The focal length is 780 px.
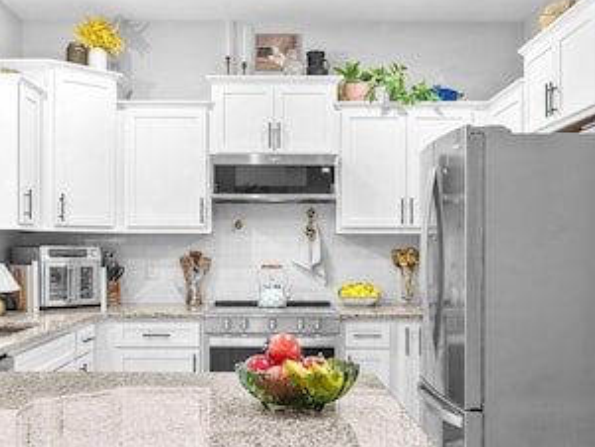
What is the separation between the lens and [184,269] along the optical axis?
5095 mm

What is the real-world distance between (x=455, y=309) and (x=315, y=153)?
1.85 m

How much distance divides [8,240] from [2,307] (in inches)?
26.7

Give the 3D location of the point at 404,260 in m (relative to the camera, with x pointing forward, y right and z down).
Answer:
(5.09, 0.70, 0.24)

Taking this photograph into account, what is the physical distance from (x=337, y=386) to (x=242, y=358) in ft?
9.27

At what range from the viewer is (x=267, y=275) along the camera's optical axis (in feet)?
16.7

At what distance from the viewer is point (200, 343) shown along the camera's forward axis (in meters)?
4.48

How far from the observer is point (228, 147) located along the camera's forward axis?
483 centimetres

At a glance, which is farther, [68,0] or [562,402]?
[68,0]

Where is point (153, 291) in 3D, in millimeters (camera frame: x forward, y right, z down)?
(5103, -956, 452)

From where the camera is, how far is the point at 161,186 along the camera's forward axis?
4.83 metres

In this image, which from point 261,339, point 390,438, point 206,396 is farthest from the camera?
point 261,339

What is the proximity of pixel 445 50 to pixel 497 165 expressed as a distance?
7.29 feet

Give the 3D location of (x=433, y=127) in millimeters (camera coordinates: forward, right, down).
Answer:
(4931, 858, -603)

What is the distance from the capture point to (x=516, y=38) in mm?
5181

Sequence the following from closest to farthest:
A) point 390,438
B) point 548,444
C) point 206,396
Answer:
point 390,438 < point 206,396 < point 548,444

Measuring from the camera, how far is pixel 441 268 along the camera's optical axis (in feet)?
11.4

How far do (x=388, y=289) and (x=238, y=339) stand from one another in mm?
1198

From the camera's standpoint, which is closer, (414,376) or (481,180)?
(481,180)

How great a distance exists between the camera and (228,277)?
16.9 ft

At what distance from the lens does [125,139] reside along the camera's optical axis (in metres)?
4.82

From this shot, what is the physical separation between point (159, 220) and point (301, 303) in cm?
107

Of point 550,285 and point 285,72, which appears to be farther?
point 285,72
